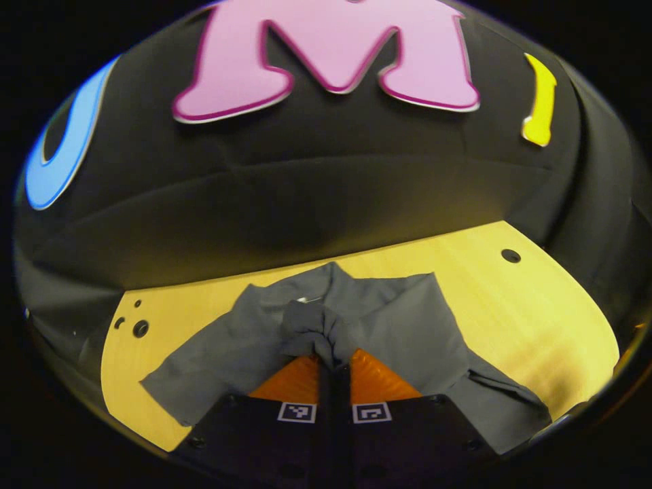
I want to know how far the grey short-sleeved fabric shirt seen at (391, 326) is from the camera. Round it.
About 27 centimeters.
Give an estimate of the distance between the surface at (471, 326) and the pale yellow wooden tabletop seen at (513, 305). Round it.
About 10 centimeters.
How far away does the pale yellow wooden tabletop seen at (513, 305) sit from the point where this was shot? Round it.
About 25 centimeters.
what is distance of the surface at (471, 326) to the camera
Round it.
About 25 centimeters.
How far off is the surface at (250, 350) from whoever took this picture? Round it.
About 26 centimeters.
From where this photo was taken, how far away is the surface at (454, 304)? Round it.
About 29 centimeters.
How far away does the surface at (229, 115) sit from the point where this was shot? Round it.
About 16 centimeters.
